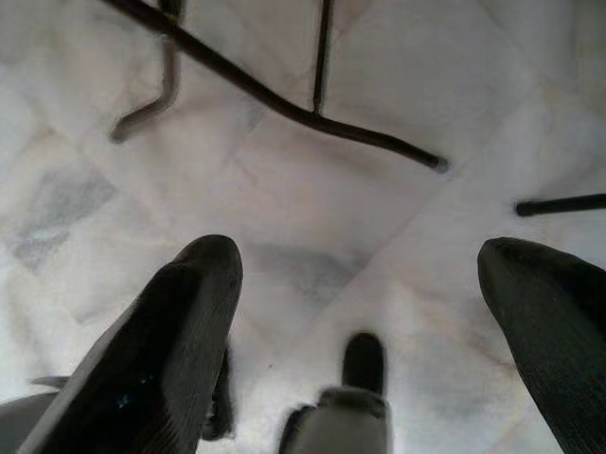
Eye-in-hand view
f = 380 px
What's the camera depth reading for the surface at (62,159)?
Close to 0.819 m.
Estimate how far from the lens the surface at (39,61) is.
Roughly 0.888 m.
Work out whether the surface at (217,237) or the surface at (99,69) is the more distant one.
The farther one is the surface at (99,69).
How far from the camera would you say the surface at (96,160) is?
Roughly 0.798 m from the viewpoint.
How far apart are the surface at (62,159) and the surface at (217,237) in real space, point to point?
Somewhere around 0.878 m.
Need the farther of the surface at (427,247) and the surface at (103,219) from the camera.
I'd go with the surface at (103,219).
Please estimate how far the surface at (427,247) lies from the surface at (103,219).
approx 0.622 m
